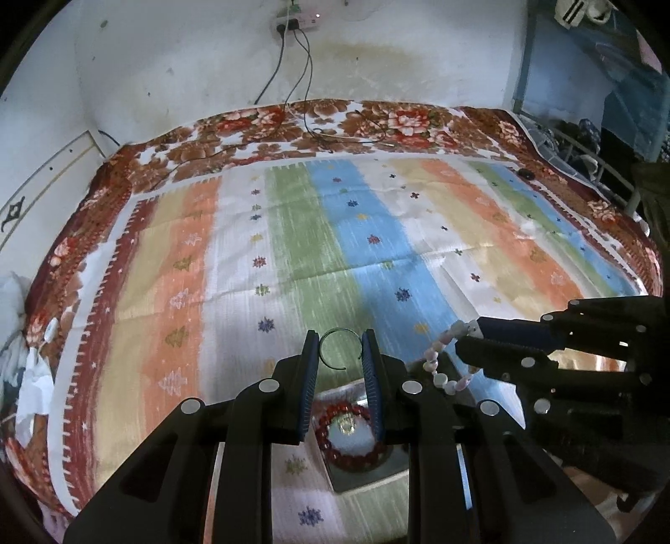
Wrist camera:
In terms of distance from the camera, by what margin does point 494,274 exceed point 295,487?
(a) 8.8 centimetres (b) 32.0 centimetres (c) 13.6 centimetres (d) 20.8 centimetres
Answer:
d
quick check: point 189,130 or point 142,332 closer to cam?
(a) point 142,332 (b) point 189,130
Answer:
a
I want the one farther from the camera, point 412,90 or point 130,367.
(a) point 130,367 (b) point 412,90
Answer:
b
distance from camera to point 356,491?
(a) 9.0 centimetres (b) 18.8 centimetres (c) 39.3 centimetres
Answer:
b
